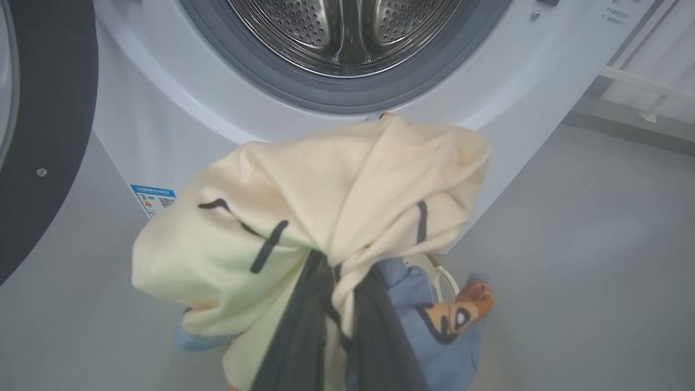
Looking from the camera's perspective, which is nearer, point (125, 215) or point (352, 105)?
point (352, 105)

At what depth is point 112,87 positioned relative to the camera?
0.274m

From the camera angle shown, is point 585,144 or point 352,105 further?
point 585,144

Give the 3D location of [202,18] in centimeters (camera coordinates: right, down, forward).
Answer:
(-13.9, -16.4, 24.6)

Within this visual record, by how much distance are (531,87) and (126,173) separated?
1.739 ft

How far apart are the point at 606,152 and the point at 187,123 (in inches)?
53.36

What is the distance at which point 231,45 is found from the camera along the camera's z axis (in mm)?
266

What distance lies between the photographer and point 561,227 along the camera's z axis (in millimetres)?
653

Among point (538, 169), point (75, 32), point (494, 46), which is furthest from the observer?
point (538, 169)

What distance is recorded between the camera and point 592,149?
0.971 meters

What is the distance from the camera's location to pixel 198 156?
0.346m

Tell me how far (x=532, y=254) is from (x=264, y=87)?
0.636 meters

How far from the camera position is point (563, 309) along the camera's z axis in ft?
1.623

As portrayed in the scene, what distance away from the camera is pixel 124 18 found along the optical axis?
0.784 ft

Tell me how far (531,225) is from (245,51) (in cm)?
71.2

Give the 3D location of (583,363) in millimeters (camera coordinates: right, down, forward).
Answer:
(405, 299, 428)

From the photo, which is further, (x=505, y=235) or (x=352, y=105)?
(x=505, y=235)

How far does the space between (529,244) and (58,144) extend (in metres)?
0.779

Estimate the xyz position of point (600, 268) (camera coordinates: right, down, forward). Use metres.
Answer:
(0.578, 0.181, 0.578)

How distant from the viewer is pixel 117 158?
34.7cm

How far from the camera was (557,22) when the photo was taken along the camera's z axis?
24.4cm

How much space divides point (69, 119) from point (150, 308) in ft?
1.082

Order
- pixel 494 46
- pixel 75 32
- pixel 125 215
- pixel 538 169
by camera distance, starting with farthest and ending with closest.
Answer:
pixel 538 169 → pixel 125 215 → pixel 494 46 → pixel 75 32
